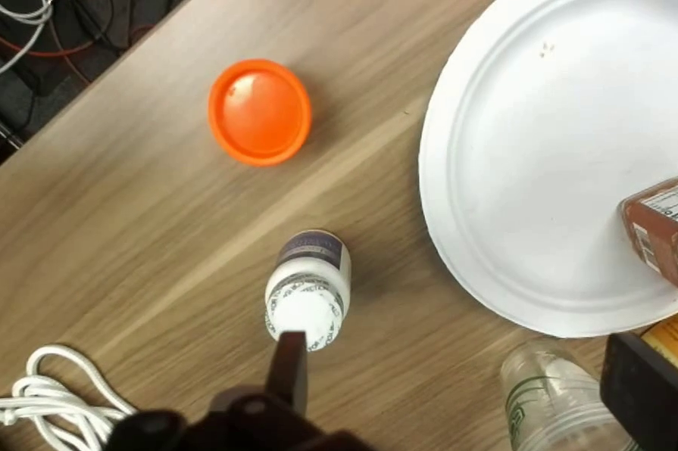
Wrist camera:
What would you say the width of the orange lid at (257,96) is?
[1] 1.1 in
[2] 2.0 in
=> 2
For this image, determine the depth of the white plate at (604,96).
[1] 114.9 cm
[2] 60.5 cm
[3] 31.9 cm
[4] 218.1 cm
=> 3
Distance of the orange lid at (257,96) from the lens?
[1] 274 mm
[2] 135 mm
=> 1
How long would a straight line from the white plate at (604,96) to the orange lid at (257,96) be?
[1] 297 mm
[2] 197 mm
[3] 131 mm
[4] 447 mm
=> 2
